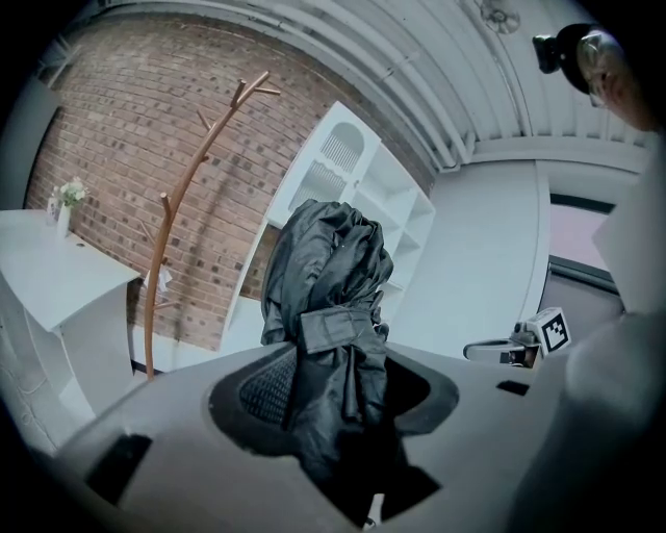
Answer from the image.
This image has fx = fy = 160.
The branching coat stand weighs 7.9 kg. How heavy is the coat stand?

The coat stand weighs 7.9 kg.

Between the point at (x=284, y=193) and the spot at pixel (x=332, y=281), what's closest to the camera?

spot at pixel (x=332, y=281)

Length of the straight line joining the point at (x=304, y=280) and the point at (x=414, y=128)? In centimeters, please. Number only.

162.5

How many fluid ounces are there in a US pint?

16 fluid ounces

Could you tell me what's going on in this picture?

A fisheye view of a room shows a bundle of black fabric up close, with a branching coat stand, white shelves, a white table with flowers, and part of a person's face at the upper right.

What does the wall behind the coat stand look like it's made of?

Brick

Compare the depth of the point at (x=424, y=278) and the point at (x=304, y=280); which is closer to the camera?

point at (x=304, y=280)

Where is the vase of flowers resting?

On the white table

